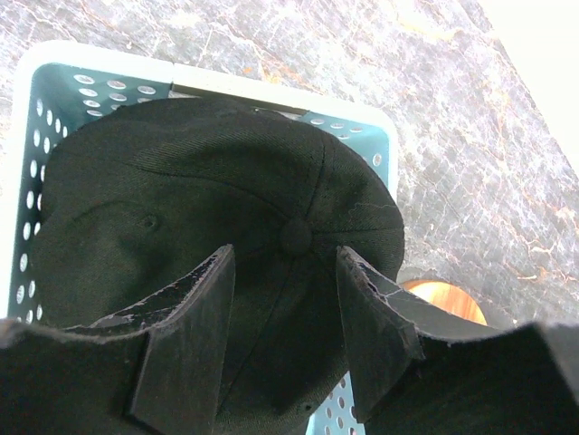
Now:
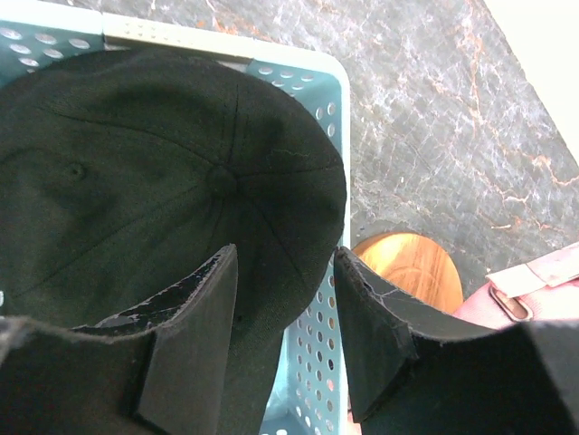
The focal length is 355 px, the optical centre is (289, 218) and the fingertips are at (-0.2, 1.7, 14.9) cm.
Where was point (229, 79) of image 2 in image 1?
[312, 133]
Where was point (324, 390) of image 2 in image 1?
out of view
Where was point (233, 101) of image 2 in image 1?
[320, 152]
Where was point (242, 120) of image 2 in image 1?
[327, 172]
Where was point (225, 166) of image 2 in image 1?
[302, 220]
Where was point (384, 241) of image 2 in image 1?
[415, 289]
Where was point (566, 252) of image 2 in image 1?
out of view
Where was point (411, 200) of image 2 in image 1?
[440, 248]
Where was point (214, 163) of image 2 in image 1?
[291, 217]
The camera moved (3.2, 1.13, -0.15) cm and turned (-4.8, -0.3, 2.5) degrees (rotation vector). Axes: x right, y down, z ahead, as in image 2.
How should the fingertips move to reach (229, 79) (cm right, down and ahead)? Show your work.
Same point in image 1: (312, 133)
Lens distortion: small
Without the rotation = (312, 133) rotated by (4.8, 0.3, -2.5) degrees = (310, 100)
Disparity in x = 310 - 229 = 81 px
Pixels from centre = 310 - 289 = 21 px
Depth = (focal length · move right - pixels from centre · move ahead) / disparity = (355 · 3.2 - 21 · (-0.15)) / 81 = (1136 - (-3.15)) / 81 = 1139.15 / 81 = 14.1 cm
Right of the camera = (x - centre x) · depth / focal length = (229 - 289) · 14.1 / 355 = -2.4 cm
Down from the camera = (y - centre y) · depth / focal length = (79 - 218) · 14.1 / 355 = -5.5 cm
From the fingertips = (right, down, depth) - fingertips = (-2.4, -5.5, 14.1) - (-0.2, 1.7, 14.9) = (-2.2, -7.2, -0.8) cm
Between the fingers? no
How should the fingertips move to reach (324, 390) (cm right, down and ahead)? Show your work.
Same point in image 1: out of view, so can't triangulate
Estimated depth ≈ 25.9 cm
Right of the camera = (x - centre x) · depth / focal length = (324 - 289) · 25.9 / 355 = 2.6 cm
Down from the camera = (y - centre y) · depth / focal length = (390 - 218) · 25.9 / 355 = 12.5 cm
From the fingertips = (right, down, depth) - fingertips = (2.6, 12.5, 25.9) - (-0.2, 1.7, 14.9) = (2.8, 10.8, 11.0) cm
Between the fingers? no
